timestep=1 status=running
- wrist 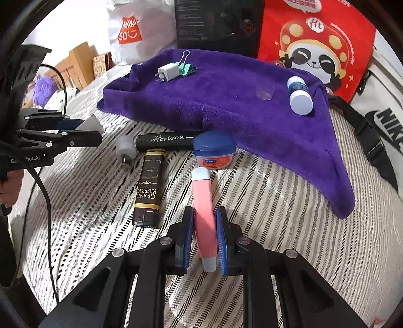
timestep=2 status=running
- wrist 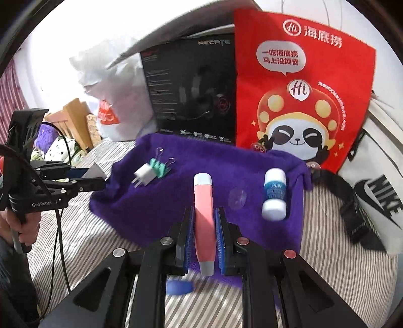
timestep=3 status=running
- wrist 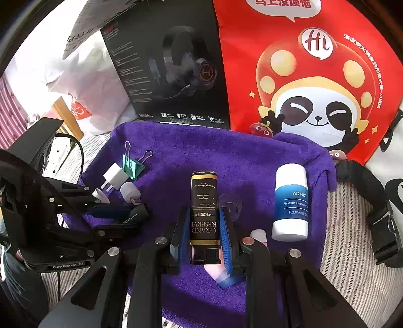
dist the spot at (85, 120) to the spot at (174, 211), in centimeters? 30.2
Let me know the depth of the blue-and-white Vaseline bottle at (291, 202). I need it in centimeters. 12.1
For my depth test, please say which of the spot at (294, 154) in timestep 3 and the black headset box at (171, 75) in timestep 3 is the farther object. black headset box at (171, 75) in timestep 3
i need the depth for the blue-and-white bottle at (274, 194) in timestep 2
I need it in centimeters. 19.8
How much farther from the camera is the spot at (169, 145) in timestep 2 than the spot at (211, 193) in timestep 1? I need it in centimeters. 19.6
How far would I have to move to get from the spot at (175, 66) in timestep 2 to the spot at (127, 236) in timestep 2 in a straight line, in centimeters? 31.3
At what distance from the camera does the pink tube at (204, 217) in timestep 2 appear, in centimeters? 11.0
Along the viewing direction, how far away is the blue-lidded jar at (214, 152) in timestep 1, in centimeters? 12.1
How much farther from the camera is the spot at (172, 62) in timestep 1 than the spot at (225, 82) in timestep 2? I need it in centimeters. 4.2
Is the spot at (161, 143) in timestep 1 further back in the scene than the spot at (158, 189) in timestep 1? yes
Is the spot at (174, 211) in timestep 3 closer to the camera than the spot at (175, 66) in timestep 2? yes
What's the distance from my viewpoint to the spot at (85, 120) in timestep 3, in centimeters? 26.2
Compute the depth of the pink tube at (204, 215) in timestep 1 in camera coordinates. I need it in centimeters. 11.2
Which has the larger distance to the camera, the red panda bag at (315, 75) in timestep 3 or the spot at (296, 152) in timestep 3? spot at (296, 152) in timestep 3
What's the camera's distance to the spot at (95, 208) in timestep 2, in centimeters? 21.2
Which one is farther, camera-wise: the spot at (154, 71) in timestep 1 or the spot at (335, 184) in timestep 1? spot at (154, 71) in timestep 1
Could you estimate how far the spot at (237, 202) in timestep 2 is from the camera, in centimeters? 23.4
